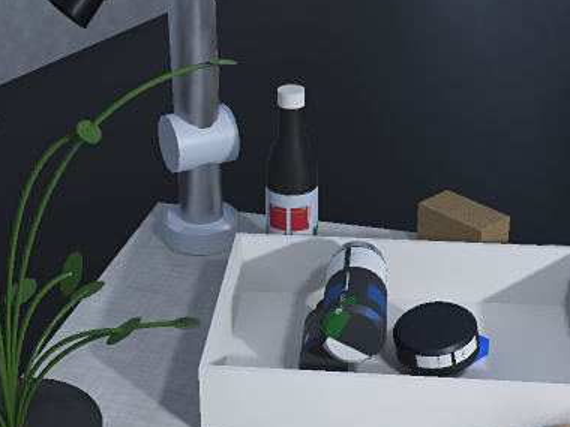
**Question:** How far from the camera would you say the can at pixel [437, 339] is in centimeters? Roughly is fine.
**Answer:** 114 centimetres

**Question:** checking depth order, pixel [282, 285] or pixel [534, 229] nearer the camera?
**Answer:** pixel [282, 285]

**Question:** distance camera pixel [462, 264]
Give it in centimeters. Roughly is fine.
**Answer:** 127 centimetres

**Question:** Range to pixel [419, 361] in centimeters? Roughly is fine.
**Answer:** 113 centimetres

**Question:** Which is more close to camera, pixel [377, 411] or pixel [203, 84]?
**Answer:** pixel [377, 411]

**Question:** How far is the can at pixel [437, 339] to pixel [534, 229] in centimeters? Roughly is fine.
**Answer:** 179 centimetres

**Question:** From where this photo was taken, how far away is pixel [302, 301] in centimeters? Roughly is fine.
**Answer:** 129 centimetres

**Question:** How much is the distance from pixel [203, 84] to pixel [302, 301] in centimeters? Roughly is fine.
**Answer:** 27 centimetres

